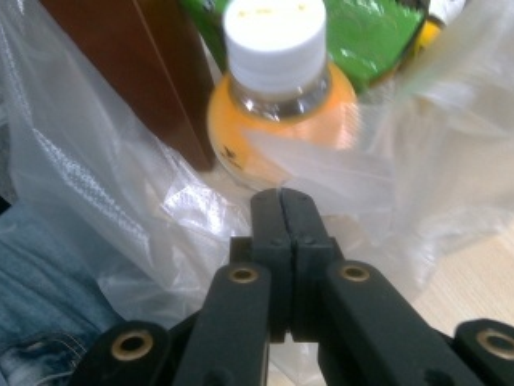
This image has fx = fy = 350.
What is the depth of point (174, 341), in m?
0.061
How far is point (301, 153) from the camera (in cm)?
10.7
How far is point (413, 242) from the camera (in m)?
0.212
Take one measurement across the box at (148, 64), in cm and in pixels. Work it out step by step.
Real size ≈ 5.0 cm
Endpoints: (118, 91), (192, 27)
Size in pixels = √((192 − 118)² + (91 − 27)²) = 98 px
